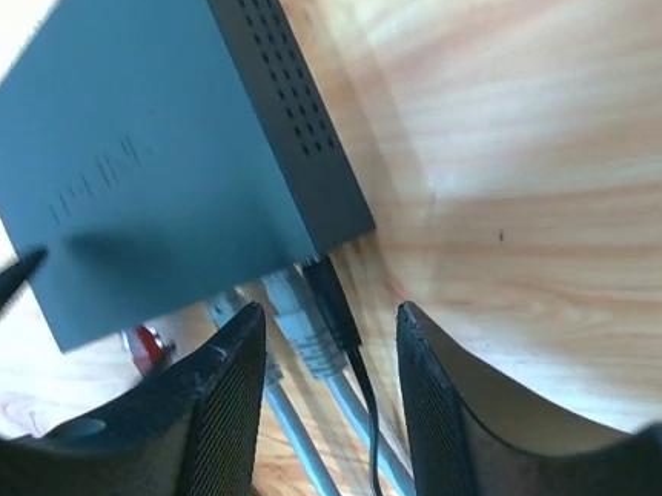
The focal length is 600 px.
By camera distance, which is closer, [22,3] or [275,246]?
[275,246]

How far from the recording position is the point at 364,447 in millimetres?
187

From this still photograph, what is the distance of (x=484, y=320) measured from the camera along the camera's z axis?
0.147 metres

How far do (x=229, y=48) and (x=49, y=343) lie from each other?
9.22 inches

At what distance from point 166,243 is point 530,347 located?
0.344ft

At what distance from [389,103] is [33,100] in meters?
0.128

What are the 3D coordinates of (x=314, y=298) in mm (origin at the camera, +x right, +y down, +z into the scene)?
(-5, 14, 164)

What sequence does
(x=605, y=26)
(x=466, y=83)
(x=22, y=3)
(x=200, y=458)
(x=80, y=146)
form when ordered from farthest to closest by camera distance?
(x=22, y=3), (x=80, y=146), (x=466, y=83), (x=605, y=26), (x=200, y=458)

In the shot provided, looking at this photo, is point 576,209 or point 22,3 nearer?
point 576,209

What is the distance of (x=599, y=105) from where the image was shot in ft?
0.381

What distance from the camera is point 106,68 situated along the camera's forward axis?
0.169 m

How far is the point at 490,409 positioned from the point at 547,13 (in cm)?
8.0

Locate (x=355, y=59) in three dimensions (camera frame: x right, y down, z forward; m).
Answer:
(0.006, -0.047, 0.147)

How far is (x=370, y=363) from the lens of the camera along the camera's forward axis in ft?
0.575

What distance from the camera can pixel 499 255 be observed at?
0.139 m

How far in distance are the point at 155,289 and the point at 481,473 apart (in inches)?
5.54

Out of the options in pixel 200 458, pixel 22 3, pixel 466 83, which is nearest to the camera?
pixel 200 458

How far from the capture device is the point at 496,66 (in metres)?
0.127

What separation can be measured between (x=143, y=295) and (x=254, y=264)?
0.186 feet

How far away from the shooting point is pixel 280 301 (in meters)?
0.167

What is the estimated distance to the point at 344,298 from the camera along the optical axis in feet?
0.548

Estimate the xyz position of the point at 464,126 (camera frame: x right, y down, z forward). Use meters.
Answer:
(0.031, -0.028, 0.135)

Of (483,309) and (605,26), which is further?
(483,309)
